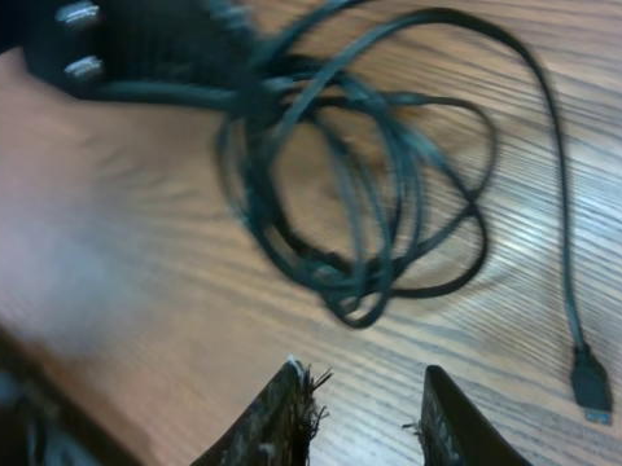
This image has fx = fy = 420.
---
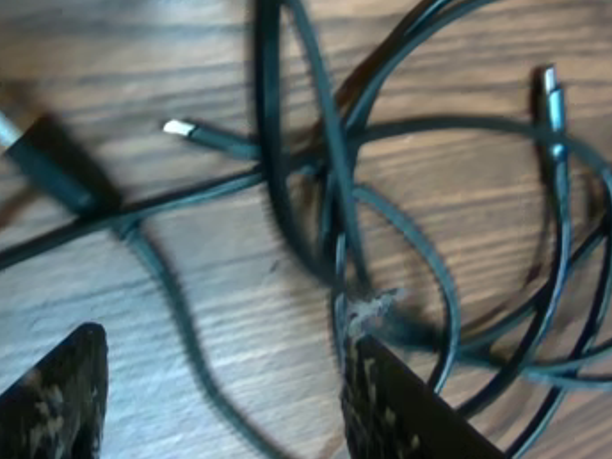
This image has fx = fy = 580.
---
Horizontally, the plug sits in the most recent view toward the left.
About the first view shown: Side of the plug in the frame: right.
